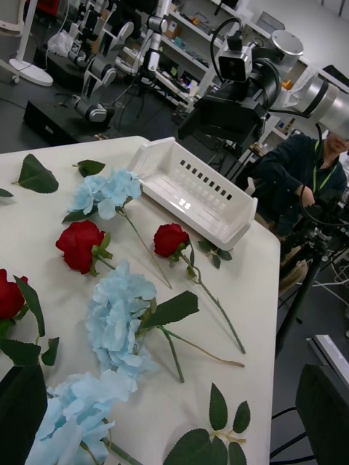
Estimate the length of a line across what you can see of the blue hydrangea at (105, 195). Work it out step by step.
Physical size: about 13.9 cm
Opposite edges: (72, 205), (140, 185)
Apparent size = sqrt((140 - 72)^2 + (205 - 185)^2) = 71 px
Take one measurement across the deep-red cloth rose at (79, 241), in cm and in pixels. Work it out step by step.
Physical size: about 8.3 cm
Opposite edges: (68, 265), (89, 221)
Apparent size = sqrt((89 - 68)^2 + (265 - 221)^2) = 49 px
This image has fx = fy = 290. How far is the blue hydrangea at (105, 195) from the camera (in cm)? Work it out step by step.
Depth = focal length * physical size / apparent size = 290 * 13.9 / 71 = 56.8 cm
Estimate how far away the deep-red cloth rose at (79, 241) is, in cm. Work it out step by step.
Depth = focal length * physical size / apparent size = 290 * 8.3 / 49 = 49.1 cm
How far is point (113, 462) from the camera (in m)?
0.311
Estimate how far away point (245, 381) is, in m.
0.500
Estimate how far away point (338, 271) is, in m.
3.311
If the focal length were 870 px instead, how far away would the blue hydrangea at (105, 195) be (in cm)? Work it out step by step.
Depth = focal length * physical size / apparent size = 870 * 13.9 / 71 = 170.3 cm
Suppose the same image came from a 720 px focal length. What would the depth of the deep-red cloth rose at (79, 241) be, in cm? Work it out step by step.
Depth = focal length * physical size / apparent size = 720 * 8.3 / 49 = 122.0 cm
